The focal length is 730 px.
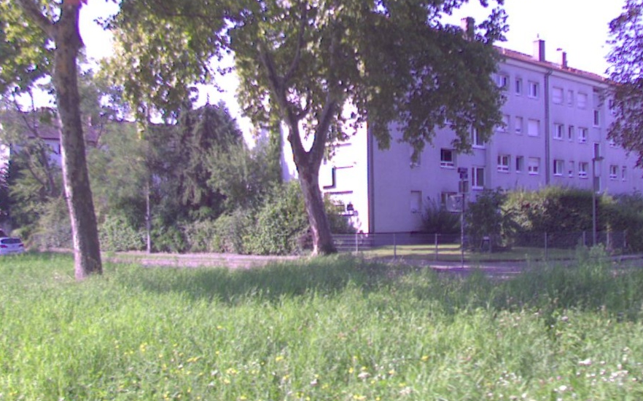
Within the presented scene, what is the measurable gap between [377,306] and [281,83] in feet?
74.3

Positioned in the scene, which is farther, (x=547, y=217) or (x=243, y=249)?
(x=243, y=249)

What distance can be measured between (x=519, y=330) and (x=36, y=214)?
215 feet

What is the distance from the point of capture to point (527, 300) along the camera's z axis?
7537 millimetres

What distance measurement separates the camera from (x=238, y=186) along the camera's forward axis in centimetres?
4240

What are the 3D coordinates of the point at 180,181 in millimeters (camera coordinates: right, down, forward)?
(-8715, -1132, 46840)

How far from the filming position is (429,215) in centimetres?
4511

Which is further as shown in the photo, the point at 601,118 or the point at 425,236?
the point at 601,118

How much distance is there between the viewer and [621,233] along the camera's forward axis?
114 ft

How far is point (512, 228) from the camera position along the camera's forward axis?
112 ft

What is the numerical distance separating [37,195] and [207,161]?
91.9 feet

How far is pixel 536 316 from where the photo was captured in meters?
6.53

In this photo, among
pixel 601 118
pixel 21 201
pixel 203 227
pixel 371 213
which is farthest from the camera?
pixel 21 201

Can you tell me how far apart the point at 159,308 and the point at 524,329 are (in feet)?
11.3

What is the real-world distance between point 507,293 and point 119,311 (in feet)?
13.9

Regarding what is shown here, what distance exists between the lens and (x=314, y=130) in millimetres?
36450

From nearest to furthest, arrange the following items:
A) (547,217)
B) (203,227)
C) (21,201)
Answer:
1. (547,217)
2. (203,227)
3. (21,201)

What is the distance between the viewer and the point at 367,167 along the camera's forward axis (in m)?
41.7

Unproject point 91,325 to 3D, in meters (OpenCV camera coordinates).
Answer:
(-2.24, 1.20, 7.35)

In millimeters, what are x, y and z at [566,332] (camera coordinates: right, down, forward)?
(2283, 1192, 6556)

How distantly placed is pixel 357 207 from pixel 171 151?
14.5 meters

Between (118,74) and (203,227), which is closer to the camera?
(118,74)

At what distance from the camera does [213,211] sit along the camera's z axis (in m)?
45.5
